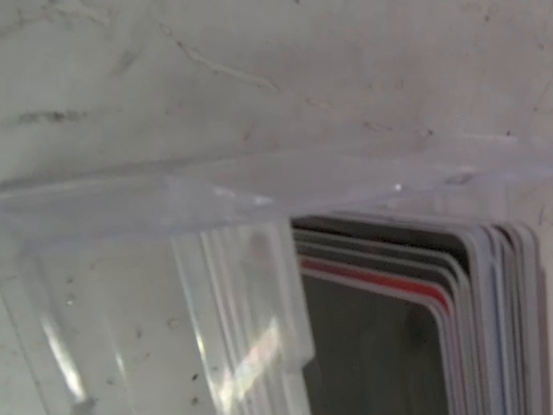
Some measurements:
The point at (23, 258) — depth?
1: 3.3 inches
2: 5.1 inches
2: 5.1 inches
what is distance of the point at (234, 108) to the camera
1: 5.1 inches
2: 20.5 inches
3: 10.3 inches
4: 2.6 inches
1: 5.1 inches
The point at (278, 111) — depth?
1: 8.4 inches
2: 5.2 inches
2: 5.2 inches
Is the point at (429, 60) more distant from the camera than 4 inches?
1: No
2: Yes
2: Yes
Let me know the depth of the point at (466, 139).
1: 5.4 inches
2: 3.8 inches
1: 5.4 inches
If you measured straight from the point at (278, 111) to the point at (466, 139) with a ruler, what would you get?
1: 3.4 inches
2: 1.9 inches
3: 6.3 inches
4: 11.6 inches
2: 1.9 inches
What's the range from the camera to the point at (496, 111)?
1: 2.5 inches
2: 3.7 inches
3: 1.7 inches
4: 5.4 inches
4: 5.4 inches
